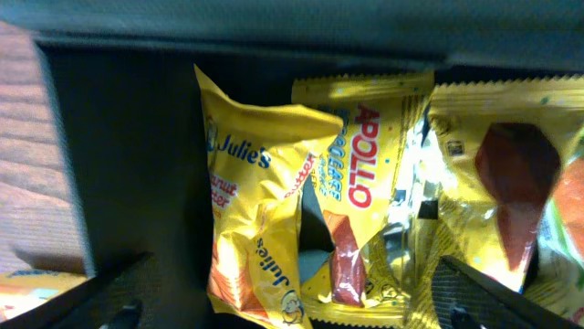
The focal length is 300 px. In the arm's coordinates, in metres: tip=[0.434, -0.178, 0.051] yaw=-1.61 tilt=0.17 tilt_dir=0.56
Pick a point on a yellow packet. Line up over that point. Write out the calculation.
Yellow packet: pixel (29, 286)
Where the gripper would land: (297, 230)
Gap right in the image: about -0.164 m
Gap up in the image: about -0.064 m
Image right, in the arm's axes = (cos(yaw), sin(yaw)) = (cos(-1.61), sin(-1.61)) = (-0.039, -0.999)
Image up, in the arm's axes = (-sin(yaw), cos(yaw)) = (0.999, -0.039)
Move = gap right * image right + gap up * image up = -0.164 * (-0.039, -0.999) + (-0.064) * (0.999, -0.039) = (-0.058, 0.166) m
Goal = tip + move = (0.434, -0.178) + (-0.058, 0.166) = (0.376, -0.012) m
Length of the move = sqrt((-0.058)^2 + 0.166^2) = 0.176 m
Lined up before moving (within 0.02 m)? 0.176 >= 0.02, so no
